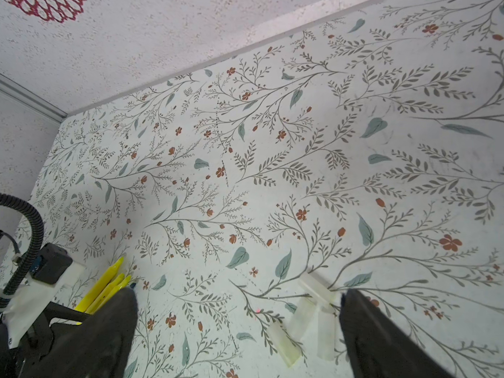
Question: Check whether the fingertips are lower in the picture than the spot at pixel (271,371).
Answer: No.

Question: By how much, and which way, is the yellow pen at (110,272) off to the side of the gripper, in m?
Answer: 0.214 metres to the left.

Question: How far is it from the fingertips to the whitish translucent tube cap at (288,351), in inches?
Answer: About 8.1 inches.

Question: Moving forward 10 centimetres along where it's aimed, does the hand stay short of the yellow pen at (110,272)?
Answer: Yes.

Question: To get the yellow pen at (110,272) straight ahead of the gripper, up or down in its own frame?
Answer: Down.

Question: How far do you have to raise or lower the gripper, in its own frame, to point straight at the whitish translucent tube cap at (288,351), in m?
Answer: 0.183 metres down.

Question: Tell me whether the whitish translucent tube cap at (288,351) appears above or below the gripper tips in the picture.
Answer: Below.

